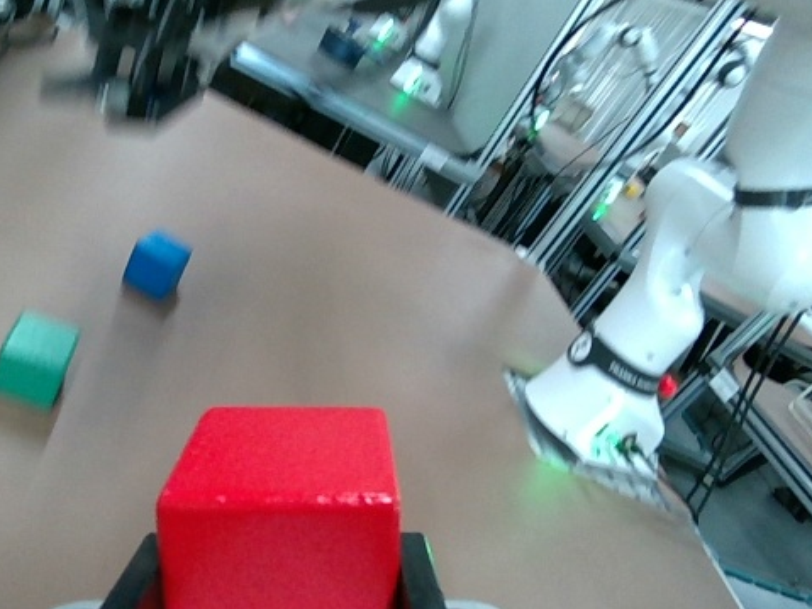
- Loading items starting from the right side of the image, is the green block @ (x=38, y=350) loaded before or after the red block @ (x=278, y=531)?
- after
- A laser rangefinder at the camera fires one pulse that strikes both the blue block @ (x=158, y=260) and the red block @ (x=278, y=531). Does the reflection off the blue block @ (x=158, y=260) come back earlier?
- no
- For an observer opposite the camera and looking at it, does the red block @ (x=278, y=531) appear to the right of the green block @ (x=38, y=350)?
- no
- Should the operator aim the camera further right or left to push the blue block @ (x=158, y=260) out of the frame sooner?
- right
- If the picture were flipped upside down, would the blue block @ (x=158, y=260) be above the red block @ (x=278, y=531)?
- no
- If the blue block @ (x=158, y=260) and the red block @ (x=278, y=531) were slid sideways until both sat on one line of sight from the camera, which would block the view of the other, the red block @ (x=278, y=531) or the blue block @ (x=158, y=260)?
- the red block
